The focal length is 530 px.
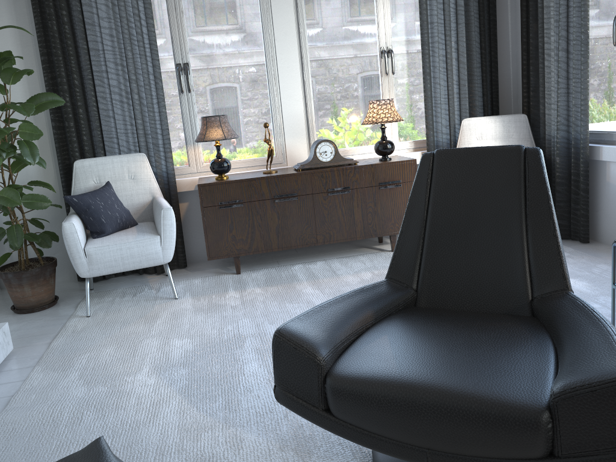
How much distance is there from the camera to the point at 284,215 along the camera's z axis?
11.0 ft

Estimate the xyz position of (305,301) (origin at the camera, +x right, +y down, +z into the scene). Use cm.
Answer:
(-1, 48, 279)

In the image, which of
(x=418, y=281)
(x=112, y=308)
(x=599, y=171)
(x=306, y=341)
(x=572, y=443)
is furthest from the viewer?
(x=599, y=171)

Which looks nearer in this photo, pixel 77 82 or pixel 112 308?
pixel 112 308

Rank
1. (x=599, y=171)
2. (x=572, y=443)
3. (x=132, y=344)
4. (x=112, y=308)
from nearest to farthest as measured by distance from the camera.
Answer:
1. (x=572, y=443)
2. (x=132, y=344)
3. (x=112, y=308)
4. (x=599, y=171)

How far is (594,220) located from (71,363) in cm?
308

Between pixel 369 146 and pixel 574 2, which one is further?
pixel 369 146

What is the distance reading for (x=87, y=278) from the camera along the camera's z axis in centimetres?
292

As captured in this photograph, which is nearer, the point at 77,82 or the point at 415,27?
the point at 77,82

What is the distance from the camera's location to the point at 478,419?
3.65ft

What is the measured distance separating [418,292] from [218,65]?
249cm

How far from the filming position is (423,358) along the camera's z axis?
1296 mm

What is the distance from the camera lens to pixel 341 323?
1.46 m

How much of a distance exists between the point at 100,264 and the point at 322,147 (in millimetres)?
1492

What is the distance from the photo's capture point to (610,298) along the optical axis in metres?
2.46

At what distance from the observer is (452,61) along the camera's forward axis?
3.74m

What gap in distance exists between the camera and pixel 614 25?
296 cm

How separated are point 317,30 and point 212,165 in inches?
48.7

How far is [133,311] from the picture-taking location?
2898 mm

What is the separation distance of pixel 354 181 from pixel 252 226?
0.70m

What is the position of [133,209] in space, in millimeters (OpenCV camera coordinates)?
(-1101, -4, 3370)

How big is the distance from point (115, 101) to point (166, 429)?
229 cm

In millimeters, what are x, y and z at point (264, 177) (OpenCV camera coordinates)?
(-269, -200, 3288)
